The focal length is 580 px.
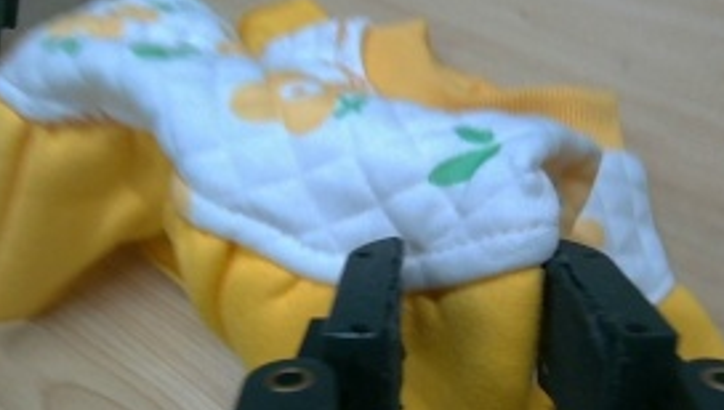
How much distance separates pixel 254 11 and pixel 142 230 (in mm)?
132

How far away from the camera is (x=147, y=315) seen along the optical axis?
0.190 meters

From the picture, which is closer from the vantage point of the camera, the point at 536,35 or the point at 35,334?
the point at 35,334

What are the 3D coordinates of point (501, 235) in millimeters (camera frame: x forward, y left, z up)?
(86, -21, -5)

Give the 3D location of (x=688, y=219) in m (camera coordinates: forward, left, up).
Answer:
(0.166, -0.099, -0.004)

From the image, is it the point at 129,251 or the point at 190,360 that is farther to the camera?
the point at 129,251

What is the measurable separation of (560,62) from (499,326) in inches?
6.64

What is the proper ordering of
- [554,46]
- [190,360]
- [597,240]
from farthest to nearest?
[554,46]
[190,360]
[597,240]

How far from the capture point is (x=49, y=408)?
17.5 cm

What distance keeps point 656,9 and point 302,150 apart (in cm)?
20.3

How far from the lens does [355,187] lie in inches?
3.77

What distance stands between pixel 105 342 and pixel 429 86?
0.138 meters

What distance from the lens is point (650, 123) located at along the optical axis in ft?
0.640

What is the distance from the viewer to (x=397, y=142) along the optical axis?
95 millimetres

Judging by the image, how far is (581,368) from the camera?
0.075 metres

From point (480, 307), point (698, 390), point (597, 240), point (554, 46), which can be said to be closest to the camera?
point (698, 390)

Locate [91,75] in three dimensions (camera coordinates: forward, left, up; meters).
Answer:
(0.151, 0.065, 0.031)

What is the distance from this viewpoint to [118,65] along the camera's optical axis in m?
0.146

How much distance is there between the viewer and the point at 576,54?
22.7cm

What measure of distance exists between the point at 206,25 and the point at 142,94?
0.058 metres

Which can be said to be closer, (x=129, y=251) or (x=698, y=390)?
(x=698, y=390)

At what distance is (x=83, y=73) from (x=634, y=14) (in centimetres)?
20.6

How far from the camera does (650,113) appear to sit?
0.650ft
